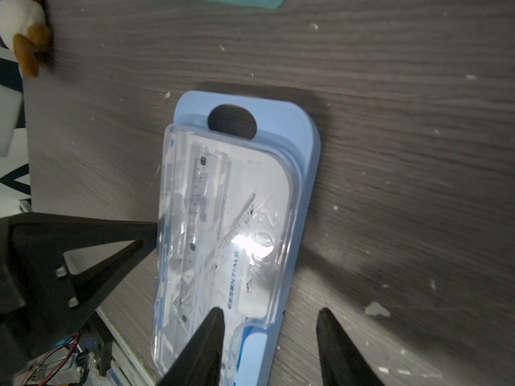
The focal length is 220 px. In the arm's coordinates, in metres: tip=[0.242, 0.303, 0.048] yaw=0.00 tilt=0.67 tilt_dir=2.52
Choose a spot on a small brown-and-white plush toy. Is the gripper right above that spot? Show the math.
Small brown-and-white plush toy: at (22, 20)
Spot straight below the gripper: (311, 283)
Gap right in the picture ≈ -0.370 m
Gap up in the picture ≈ 0.231 m
Picture right, in the arm's axes = (cos(yaw), sin(yaw)) = (cos(0.00), sin(0.00)) = (1.000, 0.000)
Picture up, in the arm's axes = (-sin(yaw), cos(yaw)) = (0.000, 1.000)
Move = gap right × picture right + gap up × picture up = -0.370 × (1.000, 0.000) + 0.231 × (0.000, 1.000) = (-0.370, 0.231) m
Goal = tip + move = (0.242, 0.303) + (-0.370, 0.231) = (-0.128, 0.534) m
Distance to move = √((-0.370)² + 0.231²) = 0.436 m
Lined up (within 0.02 m)? 0.436 ≥ 0.02, so no
